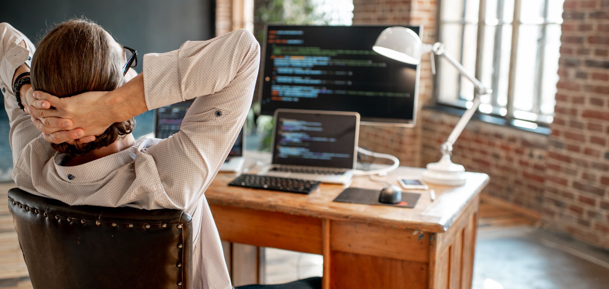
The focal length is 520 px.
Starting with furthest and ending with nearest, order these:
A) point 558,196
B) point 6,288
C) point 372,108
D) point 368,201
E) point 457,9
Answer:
1. point 457,9
2. point 558,196
3. point 6,288
4. point 372,108
5. point 368,201

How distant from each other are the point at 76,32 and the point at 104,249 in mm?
416

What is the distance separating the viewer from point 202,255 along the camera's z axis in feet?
4.12

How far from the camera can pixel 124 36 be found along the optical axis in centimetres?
392

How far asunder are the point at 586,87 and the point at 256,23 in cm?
453

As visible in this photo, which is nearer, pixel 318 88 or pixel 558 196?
pixel 318 88

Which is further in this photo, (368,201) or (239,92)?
(368,201)

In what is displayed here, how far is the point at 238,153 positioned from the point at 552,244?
2215 millimetres

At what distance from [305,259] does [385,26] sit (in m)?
1.55

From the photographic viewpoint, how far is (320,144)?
2082 millimetres

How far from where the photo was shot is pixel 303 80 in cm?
223

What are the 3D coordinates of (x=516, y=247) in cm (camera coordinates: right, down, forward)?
(132, 64, 321)

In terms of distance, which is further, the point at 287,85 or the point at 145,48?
the point at 145,48

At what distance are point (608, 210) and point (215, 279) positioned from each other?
2829 mm

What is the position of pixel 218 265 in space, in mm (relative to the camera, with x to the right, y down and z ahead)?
(-209, 293, 1253)

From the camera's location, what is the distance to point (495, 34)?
423cm

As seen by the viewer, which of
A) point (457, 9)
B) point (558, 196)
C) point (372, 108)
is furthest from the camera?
point (457, 9)

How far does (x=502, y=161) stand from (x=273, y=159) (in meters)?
2.55

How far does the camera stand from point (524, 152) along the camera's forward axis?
12.6ft

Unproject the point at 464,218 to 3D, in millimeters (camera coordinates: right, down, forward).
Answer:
(581, 266, 1872)

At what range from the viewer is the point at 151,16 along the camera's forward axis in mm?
4086

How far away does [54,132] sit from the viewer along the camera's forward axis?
1.02m

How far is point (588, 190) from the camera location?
3.29 meters
